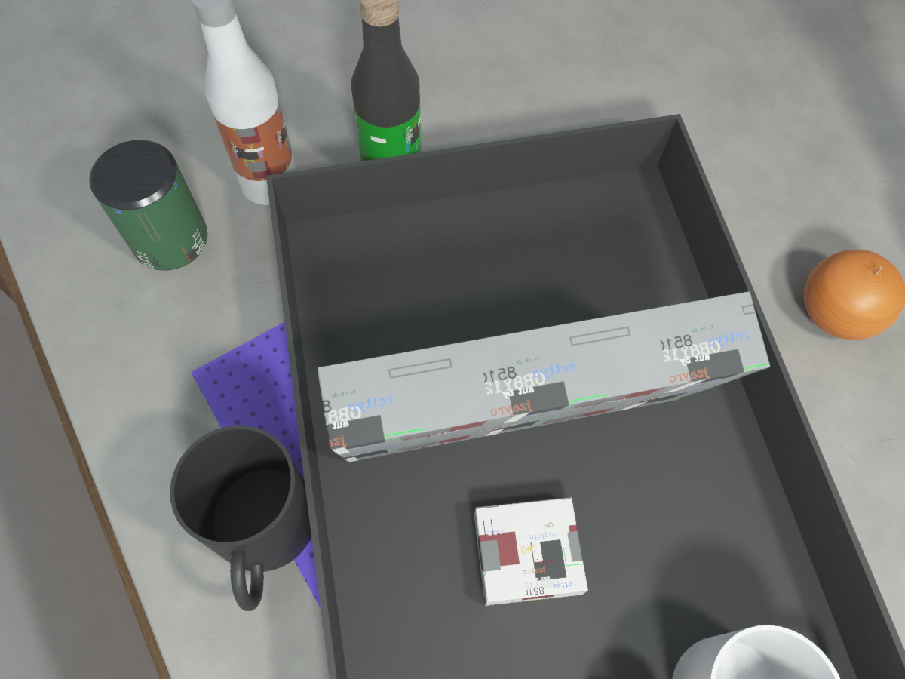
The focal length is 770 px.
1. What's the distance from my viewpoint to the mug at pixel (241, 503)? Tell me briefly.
Roughly 651 millimeters.
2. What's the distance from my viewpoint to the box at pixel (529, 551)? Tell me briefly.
Roughly 615 millimeters.
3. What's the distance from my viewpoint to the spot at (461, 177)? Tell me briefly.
Roughly 764 millimeters.
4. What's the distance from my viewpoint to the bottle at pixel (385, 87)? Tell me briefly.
Roughly 650 millimeters.
